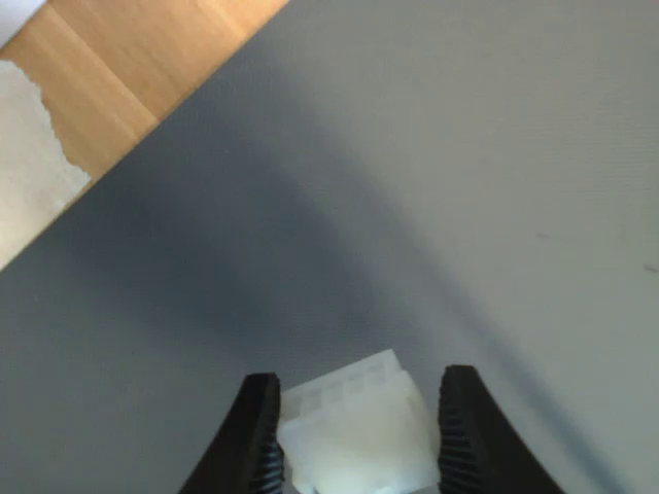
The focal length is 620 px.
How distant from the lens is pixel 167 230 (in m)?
0.14

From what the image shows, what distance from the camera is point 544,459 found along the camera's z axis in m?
0.16

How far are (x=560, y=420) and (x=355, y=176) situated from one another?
0.258ft

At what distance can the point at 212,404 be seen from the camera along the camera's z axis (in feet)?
0.50

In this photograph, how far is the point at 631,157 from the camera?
0.13 meters

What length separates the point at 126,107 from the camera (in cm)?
13.0

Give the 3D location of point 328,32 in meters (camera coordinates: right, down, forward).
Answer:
(0.000, -0.043, 0.125)

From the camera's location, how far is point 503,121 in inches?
5.15

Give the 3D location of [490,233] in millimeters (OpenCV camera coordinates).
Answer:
(35, -3, 138)

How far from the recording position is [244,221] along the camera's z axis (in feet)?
0.45

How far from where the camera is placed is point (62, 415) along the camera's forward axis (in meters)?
0.15

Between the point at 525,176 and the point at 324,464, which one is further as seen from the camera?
the point at 525,176

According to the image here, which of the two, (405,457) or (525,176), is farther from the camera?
(525,176)

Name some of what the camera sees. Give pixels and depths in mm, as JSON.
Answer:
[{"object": "small white terminal", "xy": [355, 431], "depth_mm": 109}]

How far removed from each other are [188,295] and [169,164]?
0.03m

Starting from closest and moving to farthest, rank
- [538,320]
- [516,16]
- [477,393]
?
[477,393] → [516,16] → [538,320]

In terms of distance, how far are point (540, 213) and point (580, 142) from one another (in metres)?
0.02

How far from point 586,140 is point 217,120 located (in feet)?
0.25
